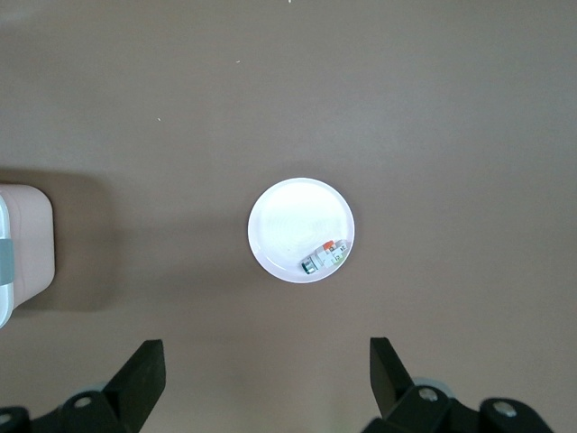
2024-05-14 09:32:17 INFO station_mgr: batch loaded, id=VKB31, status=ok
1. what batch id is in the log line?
VKB31
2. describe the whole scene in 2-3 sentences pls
The camera looks down at a smooth grey-brown surface with a round white plate near the middle, holding a small white item with orange and green marks. A pale pink container with a grey-blue latch is cut off by the left edge. Two black gripper fingers reach in from the bottom.
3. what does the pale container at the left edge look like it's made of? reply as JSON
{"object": "pale pink container", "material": "plastic"}
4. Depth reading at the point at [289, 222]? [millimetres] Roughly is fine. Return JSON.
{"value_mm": 616}
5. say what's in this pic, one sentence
A white round plate with a small white item with orange and green markings sits on a plain grey-brown surface, with black gripper parts at the bottom and part of a pale pink container at the left edge.
